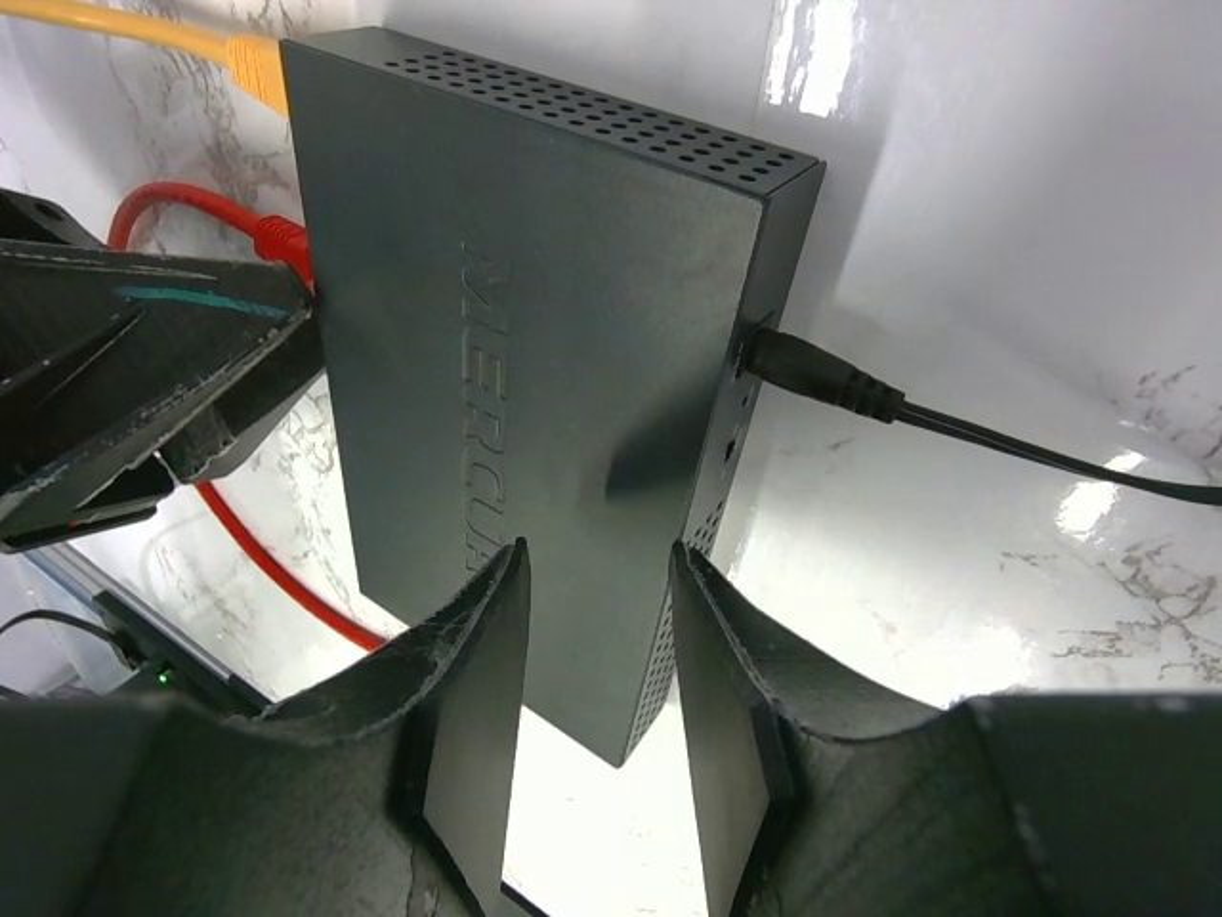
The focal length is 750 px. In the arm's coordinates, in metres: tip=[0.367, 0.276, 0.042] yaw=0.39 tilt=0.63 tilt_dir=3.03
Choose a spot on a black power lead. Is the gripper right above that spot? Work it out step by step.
Black power lead: at (787, 362)
Going straight down, the gripper lands at: (616, 545)
Offset right in the image ≈ 0.029 m
Offset up in the image ≈ 0.047 m
Image right, in the arm's axes = (cos(yaw), sin(yaw)) = (cos(0.39), sin(0.39)) = (0.925, 0.380)
Image up, in the arm's axes = (-sin(yaw), cos(yaw)) = (-0.380, 0.925)
Move = offset right × image right + offset up × image up = 0.029 × (0.925, 0.380) + 0.047 × (-0.380, 0.925) = (0.009, 0.054) m
Target = tip + move = (0.367, 0.276) + (0.009, 0.054) = (0.376, 0.330) m
Length of the move = √(0.009² + 0.054²) = 0.055 m
Lined up (within 0.02 m)? 0.055 ≥ 0.02, so no
